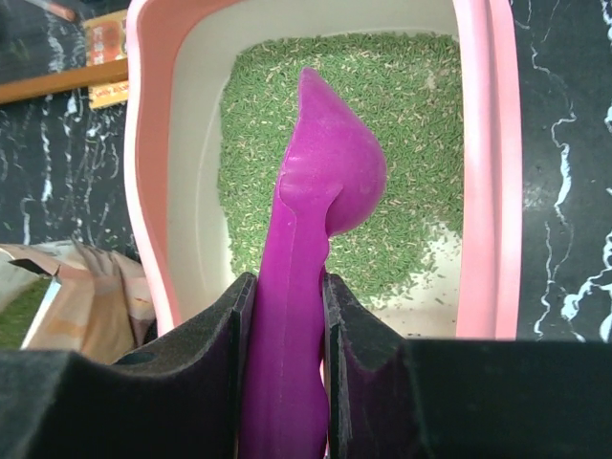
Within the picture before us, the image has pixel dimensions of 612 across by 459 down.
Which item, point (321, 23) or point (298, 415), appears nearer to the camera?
point (298, 415)

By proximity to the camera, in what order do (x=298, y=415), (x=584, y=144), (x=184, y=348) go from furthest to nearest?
(x=584, y=144)
(x=298, y=415)
(x=184, y=348)

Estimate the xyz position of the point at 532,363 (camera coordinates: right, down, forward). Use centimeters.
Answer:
(1.9, 1.1, 3.3)

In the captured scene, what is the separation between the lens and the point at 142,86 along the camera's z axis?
29.6cm

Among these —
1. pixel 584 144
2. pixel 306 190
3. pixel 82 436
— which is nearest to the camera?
pixel 82 436

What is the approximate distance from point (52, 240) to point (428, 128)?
465mm

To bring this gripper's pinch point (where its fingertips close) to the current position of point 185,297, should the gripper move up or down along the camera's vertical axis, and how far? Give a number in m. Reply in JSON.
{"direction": "down", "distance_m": 0.043}

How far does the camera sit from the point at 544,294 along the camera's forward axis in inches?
12.99

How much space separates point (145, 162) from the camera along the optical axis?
31.0 cm

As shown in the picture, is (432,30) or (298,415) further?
(432,30)

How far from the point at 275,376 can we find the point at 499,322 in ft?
0.659

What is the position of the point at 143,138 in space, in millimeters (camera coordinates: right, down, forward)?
(-119, -67, 305)

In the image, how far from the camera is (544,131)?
1.090 ft

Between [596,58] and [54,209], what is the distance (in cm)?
58.9

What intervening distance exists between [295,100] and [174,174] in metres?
0.133

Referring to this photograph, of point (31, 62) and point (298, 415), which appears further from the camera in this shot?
point (31, 62)

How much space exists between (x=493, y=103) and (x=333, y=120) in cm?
11.0

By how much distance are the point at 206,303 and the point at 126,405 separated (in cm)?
36.7

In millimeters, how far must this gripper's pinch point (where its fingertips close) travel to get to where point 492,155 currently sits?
142

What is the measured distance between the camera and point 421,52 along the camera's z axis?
0.359m

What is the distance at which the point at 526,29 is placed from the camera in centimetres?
33.8

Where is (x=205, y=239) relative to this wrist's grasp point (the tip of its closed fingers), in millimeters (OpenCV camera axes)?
(-93, -9, 258)

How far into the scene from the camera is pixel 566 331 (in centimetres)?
32.4

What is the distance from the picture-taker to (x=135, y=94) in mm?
295

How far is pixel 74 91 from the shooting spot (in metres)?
0.512

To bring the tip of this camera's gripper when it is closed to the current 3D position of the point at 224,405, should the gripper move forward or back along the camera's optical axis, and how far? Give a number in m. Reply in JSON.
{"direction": "back", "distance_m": 0.066}

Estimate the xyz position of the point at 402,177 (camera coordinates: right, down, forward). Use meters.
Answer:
(0.084, -0.046, 0.363)
